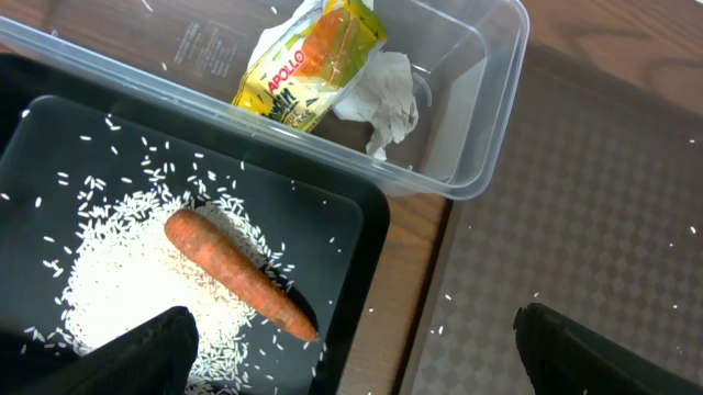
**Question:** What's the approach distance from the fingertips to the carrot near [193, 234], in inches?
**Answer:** 4.8 inches

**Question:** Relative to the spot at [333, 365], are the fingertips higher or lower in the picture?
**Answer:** higher

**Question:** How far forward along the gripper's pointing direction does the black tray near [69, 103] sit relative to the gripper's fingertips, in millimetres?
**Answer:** 179 millimetres

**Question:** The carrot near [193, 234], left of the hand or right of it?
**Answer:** left

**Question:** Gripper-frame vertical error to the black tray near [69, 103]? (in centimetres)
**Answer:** up by 2.3 centimetres

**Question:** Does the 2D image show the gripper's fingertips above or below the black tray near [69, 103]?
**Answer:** below

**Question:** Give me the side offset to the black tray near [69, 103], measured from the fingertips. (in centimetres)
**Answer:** left by 19.9 centimetres

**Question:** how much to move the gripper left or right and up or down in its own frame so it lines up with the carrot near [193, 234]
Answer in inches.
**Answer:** left by 4.0 inches, down by 1.9 inches

